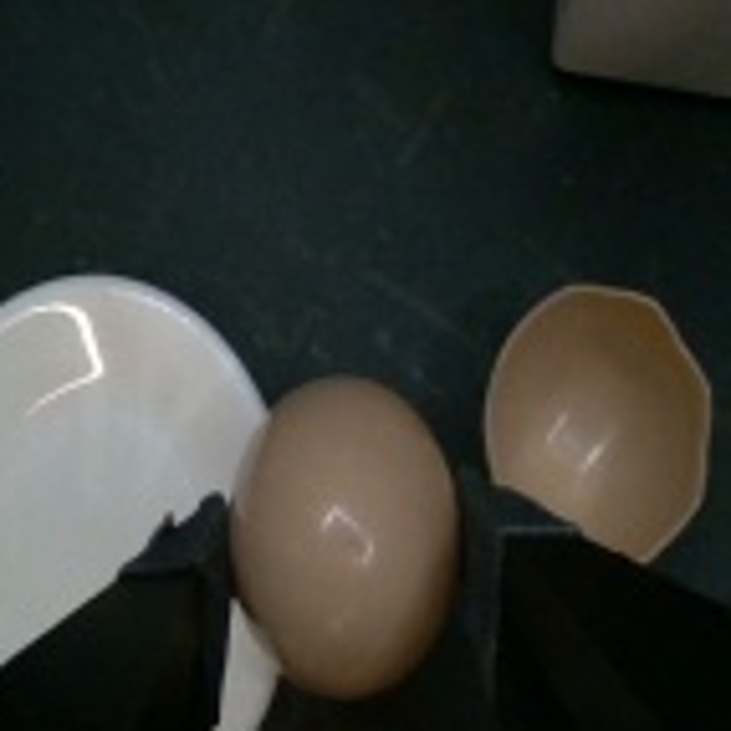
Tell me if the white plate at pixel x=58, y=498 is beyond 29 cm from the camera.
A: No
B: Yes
A
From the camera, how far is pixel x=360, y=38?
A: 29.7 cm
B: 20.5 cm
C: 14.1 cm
B
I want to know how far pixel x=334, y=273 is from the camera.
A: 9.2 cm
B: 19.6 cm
B
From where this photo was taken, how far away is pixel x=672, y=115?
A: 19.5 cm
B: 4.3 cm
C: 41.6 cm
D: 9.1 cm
A
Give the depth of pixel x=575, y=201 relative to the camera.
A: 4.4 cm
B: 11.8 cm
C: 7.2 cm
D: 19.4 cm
D
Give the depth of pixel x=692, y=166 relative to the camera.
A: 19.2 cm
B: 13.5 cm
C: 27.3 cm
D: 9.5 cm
A
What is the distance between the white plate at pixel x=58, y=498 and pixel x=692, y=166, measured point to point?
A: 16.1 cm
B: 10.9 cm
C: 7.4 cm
A
